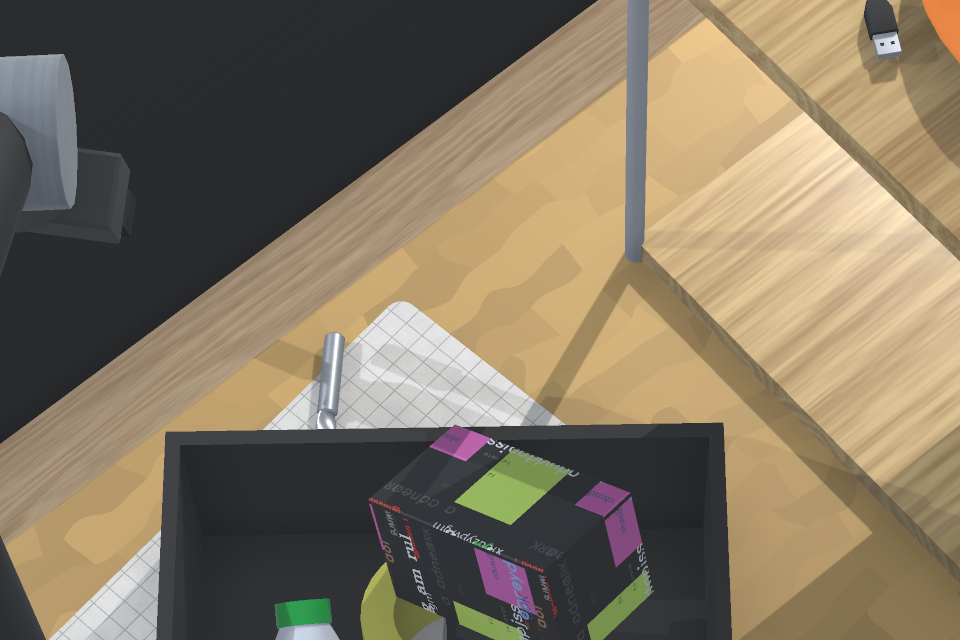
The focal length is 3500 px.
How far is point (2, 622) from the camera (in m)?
1.546
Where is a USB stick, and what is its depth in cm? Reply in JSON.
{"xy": [882, 28], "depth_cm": 172.7}
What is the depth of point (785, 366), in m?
2.004
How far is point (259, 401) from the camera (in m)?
2.024
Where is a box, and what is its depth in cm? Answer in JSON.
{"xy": [510, 542], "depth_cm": 176.9}
